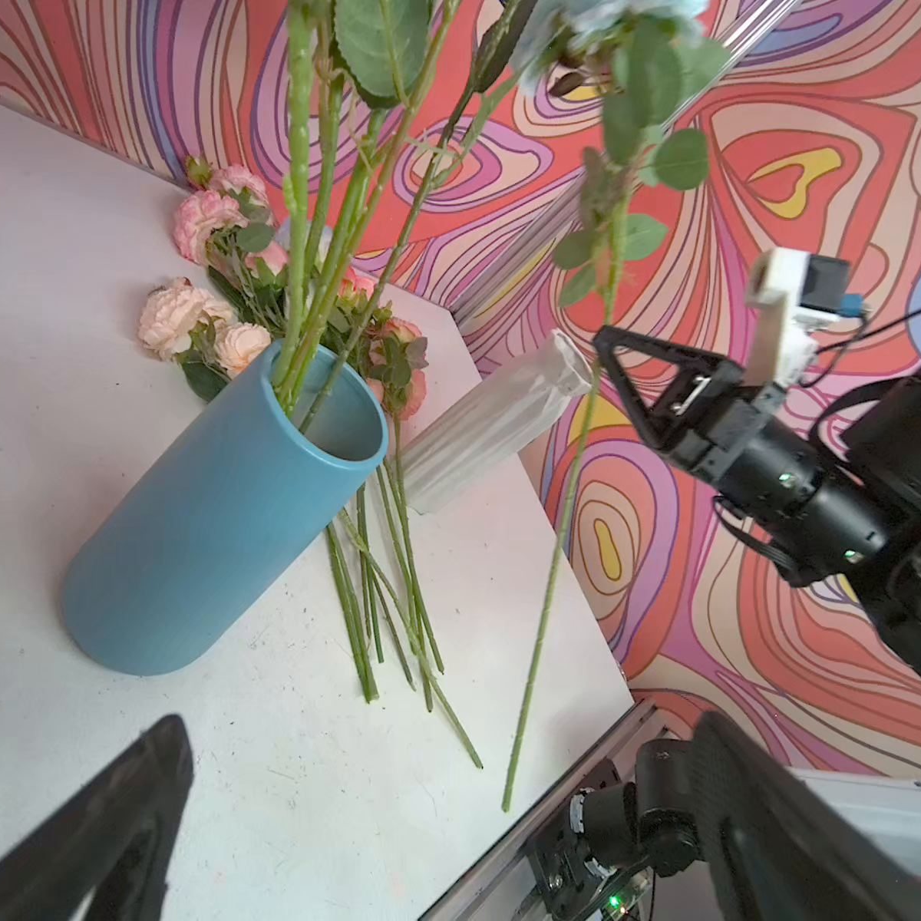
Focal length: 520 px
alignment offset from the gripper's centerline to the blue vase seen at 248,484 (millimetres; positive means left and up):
82, -24
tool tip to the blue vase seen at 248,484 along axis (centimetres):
13.0
